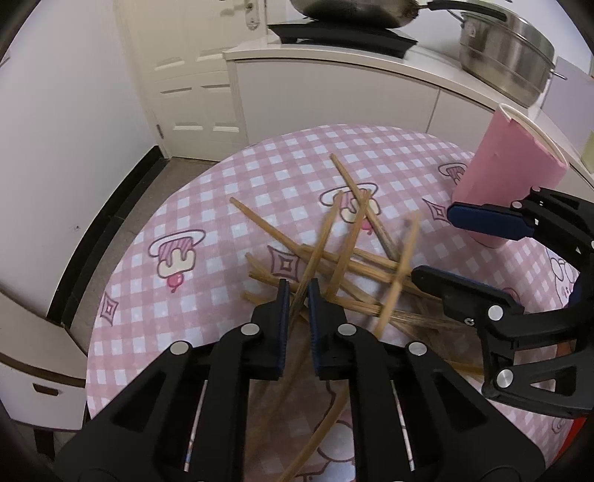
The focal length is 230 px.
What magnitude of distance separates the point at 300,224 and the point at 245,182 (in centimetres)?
6.9

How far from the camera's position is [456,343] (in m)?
0.12

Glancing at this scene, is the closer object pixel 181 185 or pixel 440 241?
pixel 440 241

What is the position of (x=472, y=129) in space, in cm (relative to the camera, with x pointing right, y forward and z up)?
(31.9, 30.2, 18.3)

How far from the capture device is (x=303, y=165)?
0.21 metres

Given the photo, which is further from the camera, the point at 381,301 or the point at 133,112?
the point at 133,112

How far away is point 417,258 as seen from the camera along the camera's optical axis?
0.507 ft

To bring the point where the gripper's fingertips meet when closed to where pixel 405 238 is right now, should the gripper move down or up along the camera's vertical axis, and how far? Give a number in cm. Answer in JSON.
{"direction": "up", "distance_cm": 2.7}

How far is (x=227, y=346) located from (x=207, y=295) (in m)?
0.08

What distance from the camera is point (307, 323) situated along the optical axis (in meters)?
0.13

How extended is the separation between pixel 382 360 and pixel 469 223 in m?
0.10

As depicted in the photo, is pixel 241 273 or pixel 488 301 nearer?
pixel 488 301

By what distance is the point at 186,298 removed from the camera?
0.14 meters

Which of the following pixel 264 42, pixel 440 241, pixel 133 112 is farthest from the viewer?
pixel 133 112

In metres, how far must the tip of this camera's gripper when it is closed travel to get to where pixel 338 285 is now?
0.03

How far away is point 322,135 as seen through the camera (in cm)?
24.4

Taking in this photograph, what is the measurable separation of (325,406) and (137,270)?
169 millimetres

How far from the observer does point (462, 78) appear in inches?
11.40

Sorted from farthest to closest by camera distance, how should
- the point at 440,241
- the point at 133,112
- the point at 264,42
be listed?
the point at 133,112
the point at 264,42
the point at 440,241

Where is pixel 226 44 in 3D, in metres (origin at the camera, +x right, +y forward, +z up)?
(-0.301, 0.690, 0.770)

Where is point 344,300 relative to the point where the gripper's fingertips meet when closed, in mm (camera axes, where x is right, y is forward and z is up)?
(28, 5, -10)

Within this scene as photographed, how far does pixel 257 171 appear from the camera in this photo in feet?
0.69

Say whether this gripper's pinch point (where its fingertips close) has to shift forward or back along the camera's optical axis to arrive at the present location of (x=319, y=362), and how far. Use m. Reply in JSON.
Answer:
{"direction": "back", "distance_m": 0.065}

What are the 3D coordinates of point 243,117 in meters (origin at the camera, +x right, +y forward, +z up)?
(-0.121, 0.449, 0.242)

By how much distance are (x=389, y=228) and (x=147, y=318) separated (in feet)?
0.64

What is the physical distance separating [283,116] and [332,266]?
14.67 inches

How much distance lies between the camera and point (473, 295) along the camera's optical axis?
73 mm
